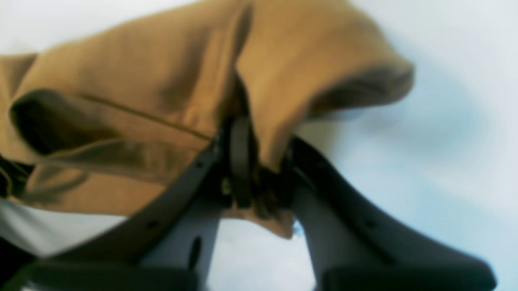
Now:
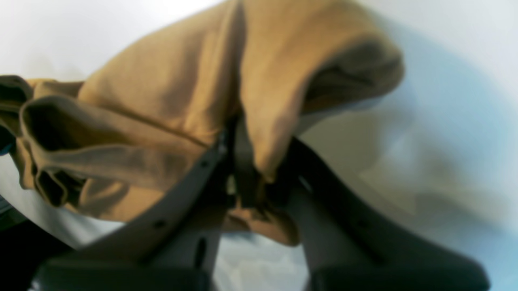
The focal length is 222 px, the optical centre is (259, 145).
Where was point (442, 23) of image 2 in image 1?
[402, 17]
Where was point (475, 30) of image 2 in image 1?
[426, 25]
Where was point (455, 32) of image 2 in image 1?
[411, 26]
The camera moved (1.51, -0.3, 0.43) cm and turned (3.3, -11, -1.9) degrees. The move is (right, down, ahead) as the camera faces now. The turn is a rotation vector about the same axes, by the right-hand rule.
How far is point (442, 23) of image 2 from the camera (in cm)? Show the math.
Same point in image 1: (402, 17)
Lens distortion: small
With the camera's turn undone = (402, 17) rotated by (-3.3, 11, 1.9) degrees = (470, 21)
Disparity in x = 470 - 442 = 28 px
Pixels from centre = 470 - 259 = 211 px
Depth = (focal length * move right - pixels from centre * move ahead) / disparity = (222 * 1.51 - 211 * 0.43) / 28 = (335.22 - 90.73) / 28 = 244.49 / 28 = 8.7 cm
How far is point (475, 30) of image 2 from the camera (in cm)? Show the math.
Same point in image 1: (426, 25)
Lens distortion: small
With the camera's turn undone = (426, 25) rotated by (-3.3, 11, 1.9) degrees = (502, 27)
Disparity in x = 502 - 475 = 27 px
Pixels from centre = 502 - 259 = 243 px
Depth = (focal length * move right - pixels from centre * move ahead) / disparity = (222 * 1.51 - 243 * 0.43) / 27 = (335.22 - 104.49) / 27 = 230.73 / 27 = 8.5 cm
